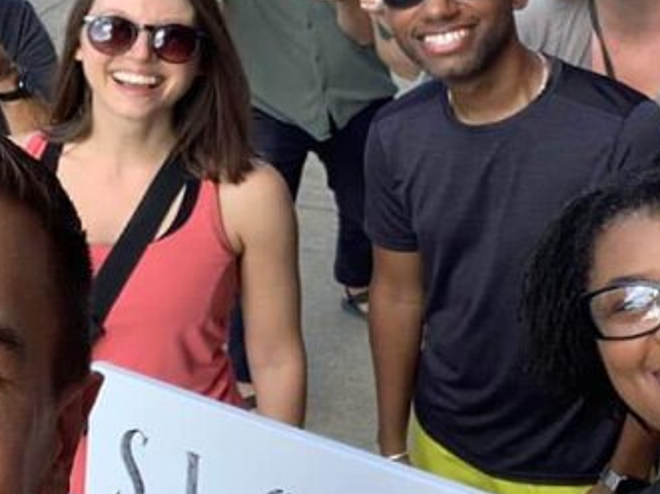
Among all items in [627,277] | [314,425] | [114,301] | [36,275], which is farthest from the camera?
[314,425]

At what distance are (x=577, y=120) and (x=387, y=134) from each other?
1.40 feet

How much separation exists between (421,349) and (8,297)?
1705mm

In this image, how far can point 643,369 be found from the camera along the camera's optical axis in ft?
6.90

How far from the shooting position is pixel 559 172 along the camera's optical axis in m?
2.57

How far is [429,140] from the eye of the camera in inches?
106

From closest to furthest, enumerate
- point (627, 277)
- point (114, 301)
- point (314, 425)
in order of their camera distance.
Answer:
point (627, 277)
point (114, 301)
point (314, 425)

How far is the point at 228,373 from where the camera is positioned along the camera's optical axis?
2735 mm

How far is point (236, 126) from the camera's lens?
2741mm

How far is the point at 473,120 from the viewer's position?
2.68m

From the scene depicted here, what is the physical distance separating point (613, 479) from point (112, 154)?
1262 mm

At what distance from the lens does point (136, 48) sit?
2.67 m

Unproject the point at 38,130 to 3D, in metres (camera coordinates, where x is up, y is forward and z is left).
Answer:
(0.27, 2.89, 0.66)

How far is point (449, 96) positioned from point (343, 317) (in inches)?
81.8

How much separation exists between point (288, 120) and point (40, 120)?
1.15 metres

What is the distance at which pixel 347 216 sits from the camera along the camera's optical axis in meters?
4.34

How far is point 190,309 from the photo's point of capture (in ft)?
8.48

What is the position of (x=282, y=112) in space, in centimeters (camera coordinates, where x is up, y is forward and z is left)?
(43, 403, 15)

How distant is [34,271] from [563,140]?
1409 mm

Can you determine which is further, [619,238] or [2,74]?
[2,74]

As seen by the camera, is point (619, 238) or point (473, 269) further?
point (473, 269)

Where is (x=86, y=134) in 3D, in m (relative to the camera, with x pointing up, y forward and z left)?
(0.25, 2.79, 0.53)

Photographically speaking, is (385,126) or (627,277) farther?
(385,126)
